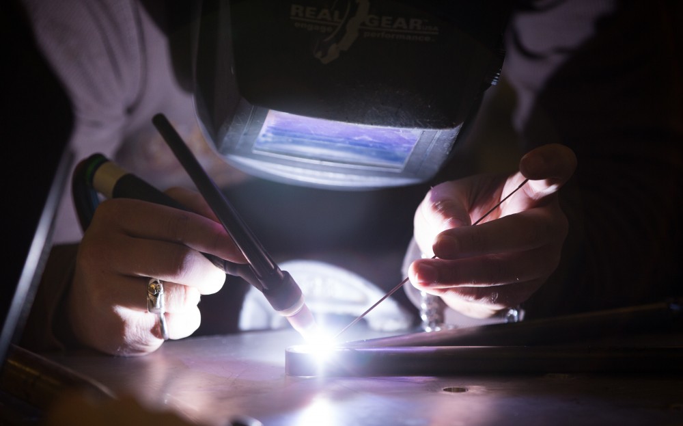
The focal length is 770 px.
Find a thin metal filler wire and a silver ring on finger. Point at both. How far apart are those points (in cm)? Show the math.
Thin metal filler wire: pixel (434, 257), depth ~ 49.1 cm
Silver ring on finger: pixel (157, 303), depth ~ 49.2 cm
Difference in the image plane ~ 17.9 cm
Depth difference = 49.2 - 49.1 = 0.1 cm
Distance = sqrt(difference in the image plane**2 + depth difference**2) = sqrt(17.9**2 + 0.1**2) = 17.9 cm
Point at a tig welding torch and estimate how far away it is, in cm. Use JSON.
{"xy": [254, 275], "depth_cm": 47.0}
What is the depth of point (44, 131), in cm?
43.9
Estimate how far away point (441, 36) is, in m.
0.438
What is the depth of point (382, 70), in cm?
44.0
